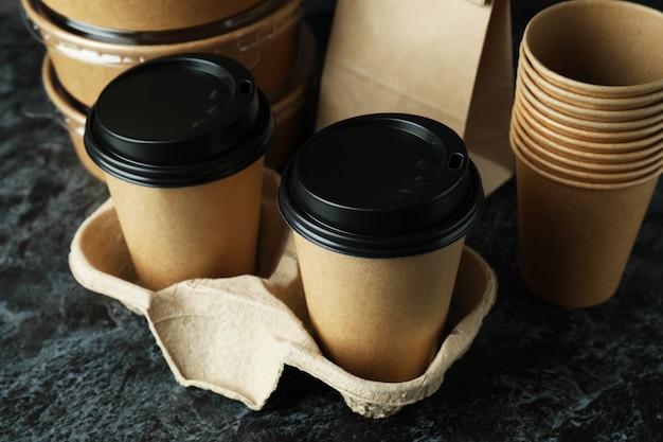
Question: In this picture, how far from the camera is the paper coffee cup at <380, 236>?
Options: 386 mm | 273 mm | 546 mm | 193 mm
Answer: 546 mm

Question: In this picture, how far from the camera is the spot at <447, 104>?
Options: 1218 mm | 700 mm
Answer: 700 mm

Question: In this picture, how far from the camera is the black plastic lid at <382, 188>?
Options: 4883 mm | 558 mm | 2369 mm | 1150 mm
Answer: 558 mm

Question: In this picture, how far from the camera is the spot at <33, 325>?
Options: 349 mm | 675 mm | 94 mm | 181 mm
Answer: 675 mm

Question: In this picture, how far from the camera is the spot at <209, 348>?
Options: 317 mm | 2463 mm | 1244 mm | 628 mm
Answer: 628 mm

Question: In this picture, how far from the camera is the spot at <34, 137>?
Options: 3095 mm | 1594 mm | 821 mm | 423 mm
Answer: 821 mm

